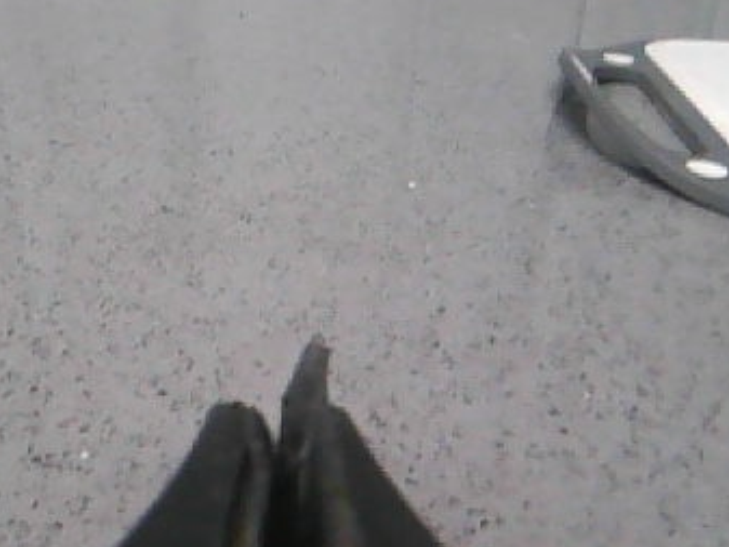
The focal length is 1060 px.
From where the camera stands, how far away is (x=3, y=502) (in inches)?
8.95

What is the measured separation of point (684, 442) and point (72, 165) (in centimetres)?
24.7

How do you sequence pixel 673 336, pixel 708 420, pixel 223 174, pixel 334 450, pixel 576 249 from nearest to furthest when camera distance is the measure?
pixel 334 450, pixel 708 420, pixel 673 336, pixel 576 249, pixel 223 174

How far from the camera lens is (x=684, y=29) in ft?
2.129

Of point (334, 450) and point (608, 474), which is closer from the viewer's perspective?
point (334, 450)

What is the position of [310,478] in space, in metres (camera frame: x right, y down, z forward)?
(-0.005, 0.020, 0.106)

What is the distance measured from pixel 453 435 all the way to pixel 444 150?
20.0 centimetres

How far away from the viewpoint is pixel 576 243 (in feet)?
1.204

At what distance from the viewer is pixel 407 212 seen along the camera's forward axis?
0.380 meters

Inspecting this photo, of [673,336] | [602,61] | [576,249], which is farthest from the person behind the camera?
[602,61]

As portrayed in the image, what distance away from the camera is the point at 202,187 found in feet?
1.280

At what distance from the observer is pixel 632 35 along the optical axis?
62.5cm

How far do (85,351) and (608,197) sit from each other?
21.1 cm

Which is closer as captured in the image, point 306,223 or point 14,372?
point 14,372

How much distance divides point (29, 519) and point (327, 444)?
136 millimetres

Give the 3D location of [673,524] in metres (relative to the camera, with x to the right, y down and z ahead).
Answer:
(0.067, 0.054, 0.239)

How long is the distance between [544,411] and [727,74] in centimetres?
32.6

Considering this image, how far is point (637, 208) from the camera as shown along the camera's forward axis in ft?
1.303

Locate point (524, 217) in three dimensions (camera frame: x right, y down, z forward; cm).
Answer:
(5.7, -2.0, 38.5)

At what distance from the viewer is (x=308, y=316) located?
1.014 ft

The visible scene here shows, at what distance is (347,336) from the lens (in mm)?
301

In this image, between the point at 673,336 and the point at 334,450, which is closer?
the point at 334,450

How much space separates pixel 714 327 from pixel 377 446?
0.398 ft
